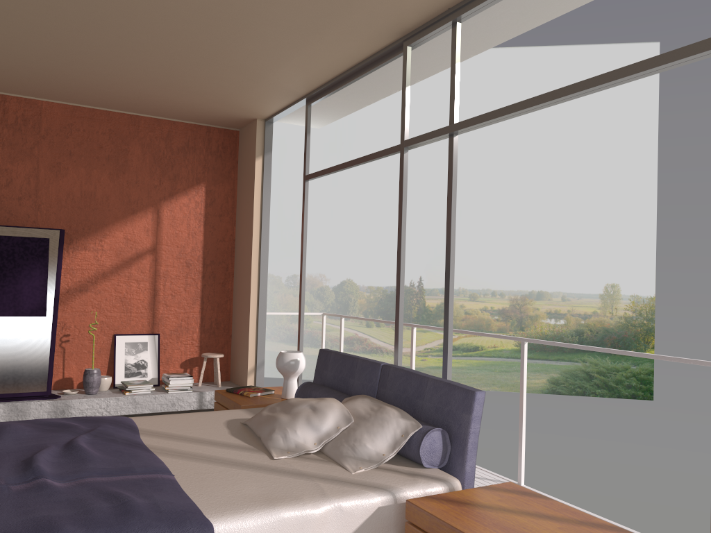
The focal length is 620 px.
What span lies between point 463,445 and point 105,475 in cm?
157

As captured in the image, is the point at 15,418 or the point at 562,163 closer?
the point at 15,418

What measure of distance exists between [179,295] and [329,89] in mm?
2868

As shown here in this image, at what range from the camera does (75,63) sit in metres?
5.05

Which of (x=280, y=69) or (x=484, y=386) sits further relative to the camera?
(x=484, y=386)

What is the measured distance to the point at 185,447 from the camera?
3.11 meters

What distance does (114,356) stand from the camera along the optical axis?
636 centimetres

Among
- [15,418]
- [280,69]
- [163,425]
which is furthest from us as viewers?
[15,418]

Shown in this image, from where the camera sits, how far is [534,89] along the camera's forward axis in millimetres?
22604

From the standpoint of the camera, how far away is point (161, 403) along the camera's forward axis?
19.9ft

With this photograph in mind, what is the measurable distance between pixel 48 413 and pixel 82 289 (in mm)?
1299

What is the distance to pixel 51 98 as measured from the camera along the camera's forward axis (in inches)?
240

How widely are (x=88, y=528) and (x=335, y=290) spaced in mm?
21661

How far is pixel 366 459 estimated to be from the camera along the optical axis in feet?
9.43

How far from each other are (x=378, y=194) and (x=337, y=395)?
20.1 metres

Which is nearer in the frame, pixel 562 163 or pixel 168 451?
pixel 168 451

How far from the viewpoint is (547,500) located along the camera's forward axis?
2512 millimetres

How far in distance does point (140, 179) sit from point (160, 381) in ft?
7.13

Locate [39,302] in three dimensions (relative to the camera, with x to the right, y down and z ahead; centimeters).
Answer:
(-291, 34, 569)

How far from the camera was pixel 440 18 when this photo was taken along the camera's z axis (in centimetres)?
392

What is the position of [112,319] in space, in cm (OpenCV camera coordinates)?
(-253, 55, 640)

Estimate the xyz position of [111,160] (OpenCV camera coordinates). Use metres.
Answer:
(-2.54, -1.10, 6.41)

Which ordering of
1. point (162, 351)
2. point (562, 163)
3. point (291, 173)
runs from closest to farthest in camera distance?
point (162, 351) → point (562, 163) → point (291, 173)
